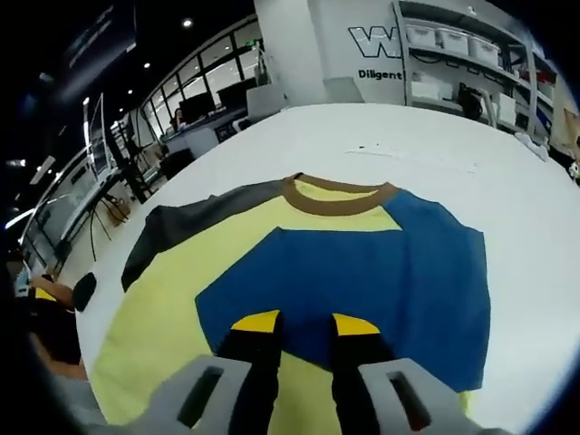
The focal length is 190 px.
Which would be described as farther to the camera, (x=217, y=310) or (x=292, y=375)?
(x=217, y=310)

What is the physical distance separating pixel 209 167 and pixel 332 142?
293 mm

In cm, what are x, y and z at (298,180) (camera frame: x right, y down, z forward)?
(-0.3, -6.4, 25.5)

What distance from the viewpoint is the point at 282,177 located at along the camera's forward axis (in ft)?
0.939

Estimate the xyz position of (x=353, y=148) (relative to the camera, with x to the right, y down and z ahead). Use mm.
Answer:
(98, -147, 323)

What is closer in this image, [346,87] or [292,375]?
[292,375]

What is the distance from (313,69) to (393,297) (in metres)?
2.424

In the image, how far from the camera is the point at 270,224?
0.205 meters

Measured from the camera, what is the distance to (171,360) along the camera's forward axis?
105mm

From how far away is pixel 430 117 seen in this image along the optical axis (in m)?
0.478

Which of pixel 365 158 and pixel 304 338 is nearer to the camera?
pixel 304 338

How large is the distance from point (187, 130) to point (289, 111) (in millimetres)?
1806

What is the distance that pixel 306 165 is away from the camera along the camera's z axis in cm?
30.1

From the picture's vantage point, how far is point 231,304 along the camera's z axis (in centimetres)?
14.0

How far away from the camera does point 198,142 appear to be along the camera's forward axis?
5.874ft

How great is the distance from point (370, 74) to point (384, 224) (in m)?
2.470

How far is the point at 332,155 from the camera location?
12.38 inches

